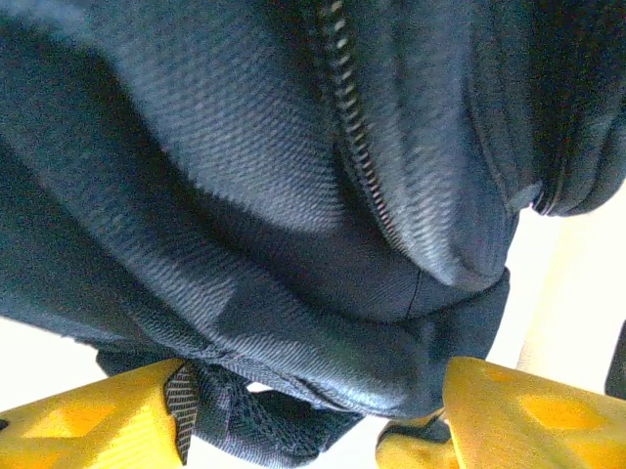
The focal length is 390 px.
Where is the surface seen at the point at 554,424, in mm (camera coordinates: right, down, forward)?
(45, 36, 72)

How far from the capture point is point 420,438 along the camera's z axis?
0.491 feet

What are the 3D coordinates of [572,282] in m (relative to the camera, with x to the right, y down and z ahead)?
(0.417, 0.079, 0.613)

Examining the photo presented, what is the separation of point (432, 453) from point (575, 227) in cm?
60.9

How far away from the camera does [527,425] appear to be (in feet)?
0.199

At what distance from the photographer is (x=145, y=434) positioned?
2.70 inches

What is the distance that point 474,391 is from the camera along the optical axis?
77mm

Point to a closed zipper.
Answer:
(352,147)

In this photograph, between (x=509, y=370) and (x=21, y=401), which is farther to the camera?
(x=21, y=401)

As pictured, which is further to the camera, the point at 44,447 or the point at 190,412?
the point at 190,412

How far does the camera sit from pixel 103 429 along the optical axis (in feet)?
0.203

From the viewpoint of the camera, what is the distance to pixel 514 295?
0.497 metres

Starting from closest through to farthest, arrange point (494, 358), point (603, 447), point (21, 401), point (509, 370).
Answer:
point (603, 447)
point (509, 370)
point (21, 401)
point (494, 358)

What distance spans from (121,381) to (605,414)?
0.089m

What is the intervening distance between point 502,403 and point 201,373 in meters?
0.066

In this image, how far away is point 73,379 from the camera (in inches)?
5.75

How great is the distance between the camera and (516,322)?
0.541m

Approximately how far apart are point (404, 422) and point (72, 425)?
0.125m
